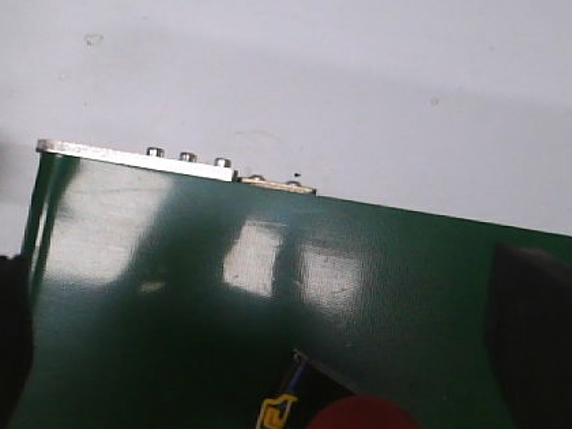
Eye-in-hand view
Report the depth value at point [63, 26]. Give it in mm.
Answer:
Around 330 mm.
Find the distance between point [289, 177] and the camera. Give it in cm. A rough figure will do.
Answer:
34 cm.
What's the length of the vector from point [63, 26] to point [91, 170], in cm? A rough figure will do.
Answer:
My estimate is 11 cm.
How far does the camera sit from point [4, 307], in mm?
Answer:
Approximately 103 mm.
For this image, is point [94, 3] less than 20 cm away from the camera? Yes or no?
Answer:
No
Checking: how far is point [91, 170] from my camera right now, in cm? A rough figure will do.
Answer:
It's 26 cm away.
